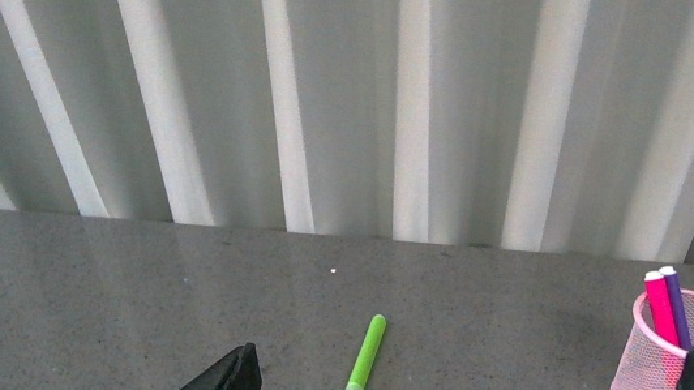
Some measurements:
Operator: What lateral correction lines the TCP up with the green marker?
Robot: left: 6.2 cm
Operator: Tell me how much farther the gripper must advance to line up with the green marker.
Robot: 25.6 cm
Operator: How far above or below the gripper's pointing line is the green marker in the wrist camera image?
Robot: down: 25.3 cm
